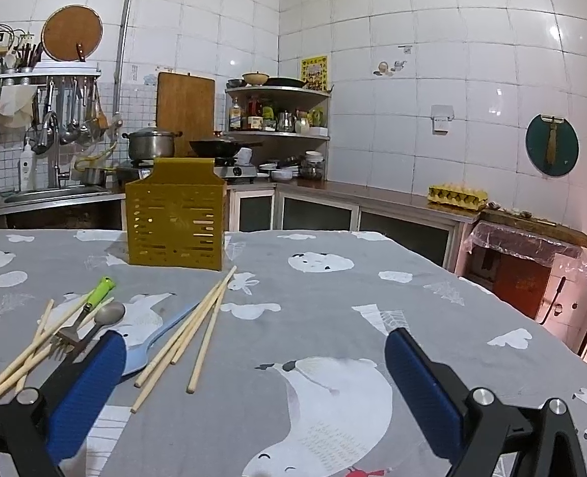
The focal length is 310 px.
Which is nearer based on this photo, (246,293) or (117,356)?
(117,356)

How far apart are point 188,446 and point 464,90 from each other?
1.998m

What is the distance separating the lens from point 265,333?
0.312 meters

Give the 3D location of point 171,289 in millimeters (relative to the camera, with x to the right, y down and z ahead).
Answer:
(-156, 67, 380)

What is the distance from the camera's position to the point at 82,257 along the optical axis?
438mm

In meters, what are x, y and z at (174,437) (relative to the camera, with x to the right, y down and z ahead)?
(-0.074, 0.132, 0.166)

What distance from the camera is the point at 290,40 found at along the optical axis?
2237 millimetres

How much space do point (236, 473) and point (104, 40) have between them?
2024mm

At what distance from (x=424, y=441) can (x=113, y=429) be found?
0.216m

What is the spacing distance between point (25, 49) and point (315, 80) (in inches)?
77.29

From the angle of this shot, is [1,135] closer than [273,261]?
No

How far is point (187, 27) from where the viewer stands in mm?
1683

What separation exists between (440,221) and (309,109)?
4.592ft

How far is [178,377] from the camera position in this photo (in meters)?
0.226

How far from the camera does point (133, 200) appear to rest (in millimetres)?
424

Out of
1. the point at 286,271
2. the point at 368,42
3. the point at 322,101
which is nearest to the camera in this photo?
the point at 286,271

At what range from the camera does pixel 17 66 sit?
92.7cm

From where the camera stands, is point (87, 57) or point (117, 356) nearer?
point (117, 356)

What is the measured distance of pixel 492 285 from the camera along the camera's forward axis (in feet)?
4.458

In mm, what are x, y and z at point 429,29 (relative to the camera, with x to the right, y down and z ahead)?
(906, -1301, 1528)

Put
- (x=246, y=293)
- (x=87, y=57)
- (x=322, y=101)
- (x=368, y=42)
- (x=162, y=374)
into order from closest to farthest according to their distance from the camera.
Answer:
(x=162, y=374), (x=246, y=293), (x=87, y=57), (x=368, y=42), (x=322, y=101)

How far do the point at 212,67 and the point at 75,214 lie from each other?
143.7 centimetres

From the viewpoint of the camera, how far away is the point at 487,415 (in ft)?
0.189
